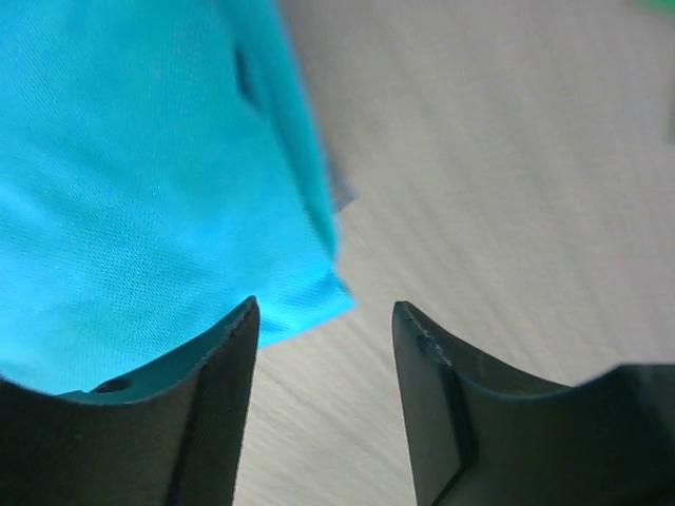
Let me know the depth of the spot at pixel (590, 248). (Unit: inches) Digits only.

12.3

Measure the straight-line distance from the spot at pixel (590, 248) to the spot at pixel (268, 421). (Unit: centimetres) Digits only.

27.7

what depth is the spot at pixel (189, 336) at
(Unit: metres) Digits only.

0.194

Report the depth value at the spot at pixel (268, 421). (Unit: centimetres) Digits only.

30.8

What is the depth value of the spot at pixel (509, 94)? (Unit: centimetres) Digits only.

25.0

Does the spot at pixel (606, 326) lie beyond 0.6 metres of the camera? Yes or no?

no

